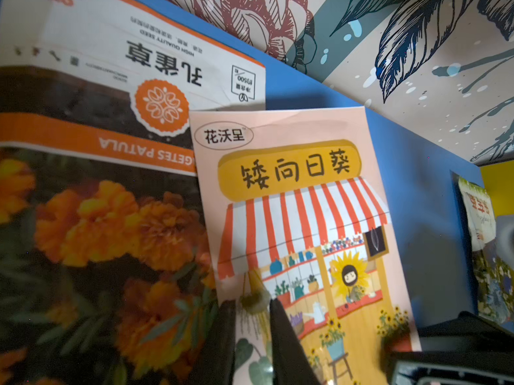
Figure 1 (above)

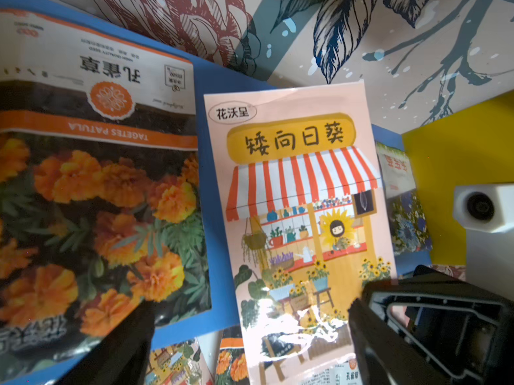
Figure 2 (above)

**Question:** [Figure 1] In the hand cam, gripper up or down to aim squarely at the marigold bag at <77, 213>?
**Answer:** Up.

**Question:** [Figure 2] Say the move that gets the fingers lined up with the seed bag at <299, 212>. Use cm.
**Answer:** Right: 3.0 cm, then up: 0.8 cm.

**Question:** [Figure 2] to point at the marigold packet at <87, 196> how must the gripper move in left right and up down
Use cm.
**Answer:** Left: 9.1 cm, then up: 2.7 cm.

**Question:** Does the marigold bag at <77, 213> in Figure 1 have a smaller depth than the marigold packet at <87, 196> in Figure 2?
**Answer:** Yes.

